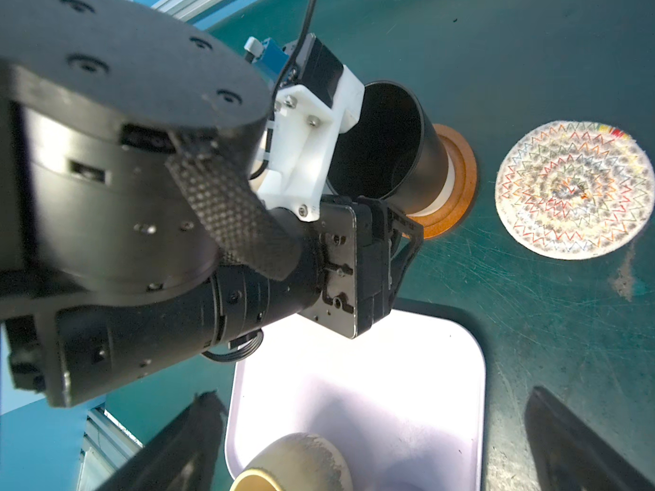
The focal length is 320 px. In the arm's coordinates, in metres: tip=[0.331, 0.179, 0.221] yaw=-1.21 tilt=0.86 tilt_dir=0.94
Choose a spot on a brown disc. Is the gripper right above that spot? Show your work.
Brown disc: pixel (437, 222)
Spot straight below the gripper: (498, 339)
Offset right in the picture: about -0.044 m
Offset up in the picture: about 0.099 m
Picture right, in the arm's axes = (cos(yaw), sin(yaw)) = (cos(-1.21), sin(-1.21)) = (0.353, -0.936)
Picture up, in the arm's axes = (-sin(yaw), cos(yaw)) = (0.936, 0.353)
Move = offset right * picture right + offset up * picture up = -0.044 * (0.353, -0.936) + 0.099 * (0.936, 0.353) = (0.077, 0.076) m
Goal = tip + move = (0.331, 0.179) + (0.077, 0.076) = (0.408, 0.255) m
Distance to move = sqrt(0.077^2 + 0.076^2) = 0.108 m
Lined up (within 0.02 m)? 0.108 >= 0.02, so no
